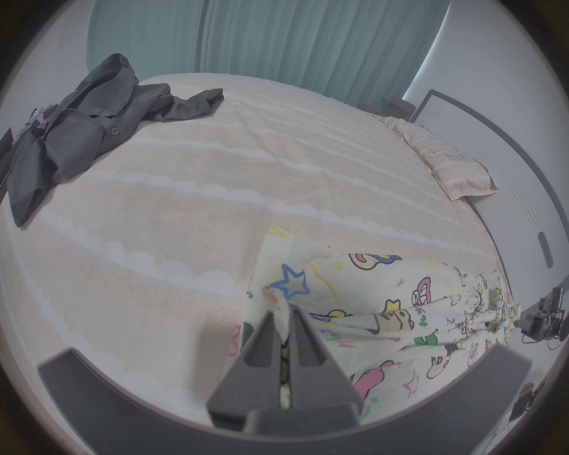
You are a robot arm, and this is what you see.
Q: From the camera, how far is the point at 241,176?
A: 15.2 centimetres
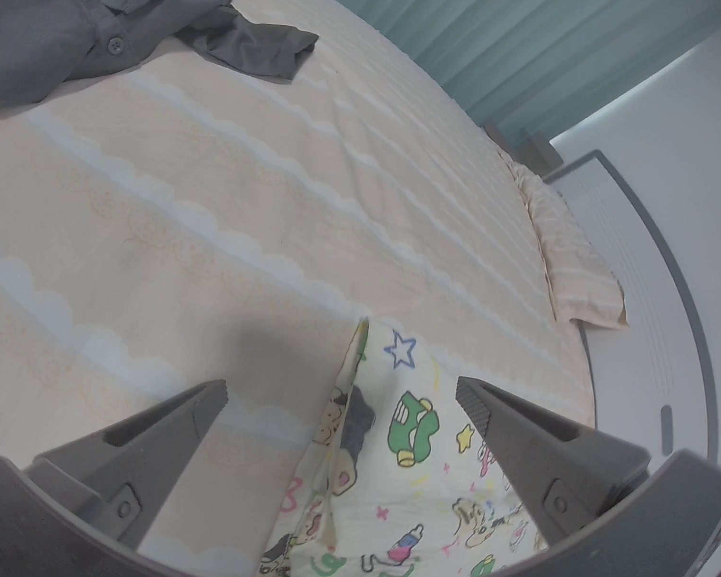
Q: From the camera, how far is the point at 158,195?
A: 10.0 centimetres
